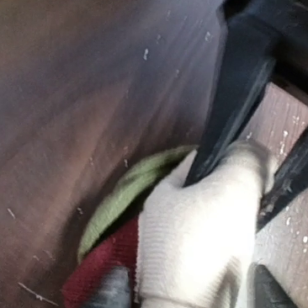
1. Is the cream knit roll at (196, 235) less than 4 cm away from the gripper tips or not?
Yes.
